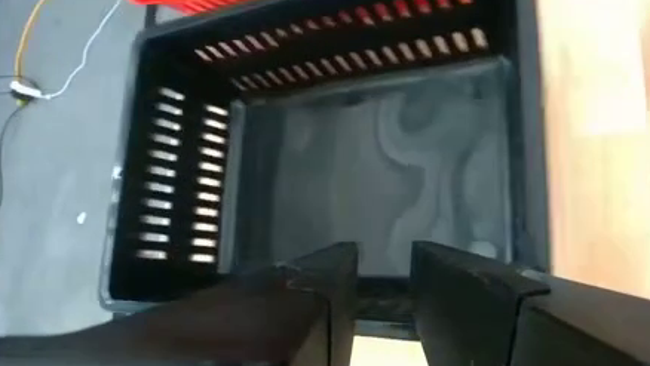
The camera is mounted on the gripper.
How far do you reckon the surface at <628, 255> is from the surface at <632, 340>?
Answer:
Roughly 279 millimetres.
Taking depth into account, what's the distance between the surface at <67, 245> and the surface at <589, 131>?
Answer:
Roughly 1836 millimetres.
depth from camera for the surface at <67, 245>
Answer:
Roughly 1752 millimetres.
Hey, which is nearer the camera, the surface at <107, 163> or the surface at <589, 131>?
Answer:
The surface at <589, 131>.
